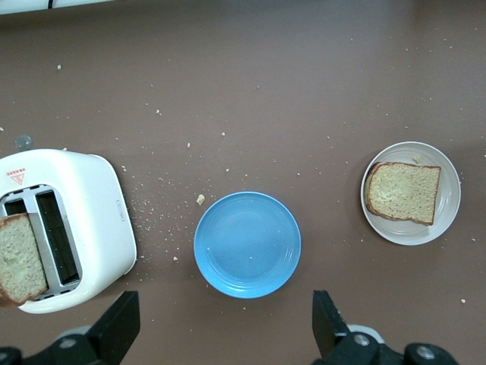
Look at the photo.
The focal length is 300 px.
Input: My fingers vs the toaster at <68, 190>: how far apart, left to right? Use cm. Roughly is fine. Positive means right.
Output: -23
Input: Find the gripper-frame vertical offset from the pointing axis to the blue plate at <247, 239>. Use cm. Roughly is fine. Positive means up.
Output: -7
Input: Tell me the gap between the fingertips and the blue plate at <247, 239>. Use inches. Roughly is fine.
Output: 16
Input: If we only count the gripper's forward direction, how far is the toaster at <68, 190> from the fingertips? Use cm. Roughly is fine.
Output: 23
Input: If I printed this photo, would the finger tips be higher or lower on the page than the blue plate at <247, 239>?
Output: lower
